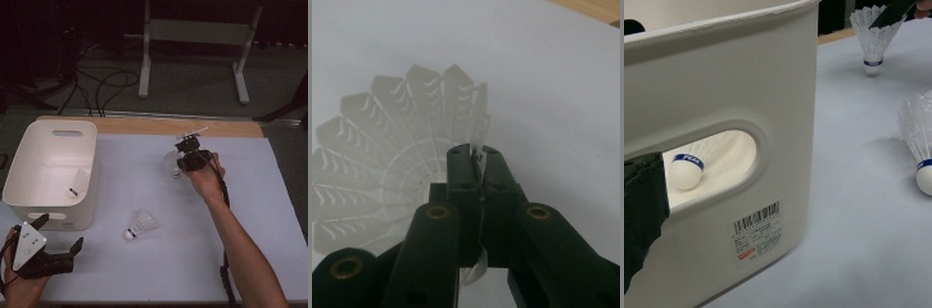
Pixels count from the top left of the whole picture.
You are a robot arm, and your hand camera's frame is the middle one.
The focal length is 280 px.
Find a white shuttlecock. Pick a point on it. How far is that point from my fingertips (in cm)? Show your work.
Where the fingertips would meet: at (466, 169), depth: about 11.2 cm
White shuttlecock: at (391, 167), depth: about 16.5 cm
Ahead = object depth - fingertip depth = 16.5 - 11.2 = 5.3 cm
Right of the fingertips: about -4.0 cm
Down from the fingertips: about 0.2 cm
Straight-line distance = sqrt(ahead^2 + right^2 + down^2) = sqrt(5.3^2 + (-4.0)^2 + 0.2^2) = 6.6 cm
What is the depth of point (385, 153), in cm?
16.7
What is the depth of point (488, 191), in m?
0.079
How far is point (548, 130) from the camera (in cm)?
17.3
